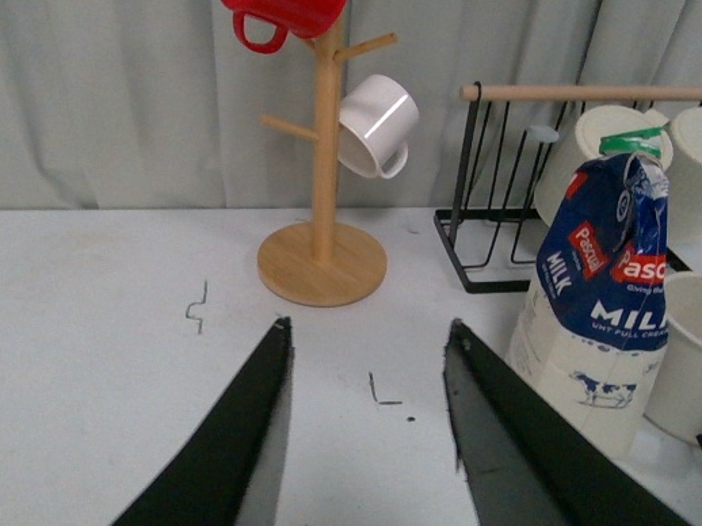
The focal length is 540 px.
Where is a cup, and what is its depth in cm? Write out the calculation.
Position in the image: (378, 113)
Endpoints: (376, 176), (380, 75)
Span in the image = √((380 − 376)² + (176 − 75)²) = 101 px
Physical span ≈ 9.2 cm
Distance from the camera = focal length × physical span ÷ span in the image = 540 × 9.2 ÷ 101 = 49.2 cm
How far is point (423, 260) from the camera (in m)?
0.551
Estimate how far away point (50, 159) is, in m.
0.575
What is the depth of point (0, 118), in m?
0.530
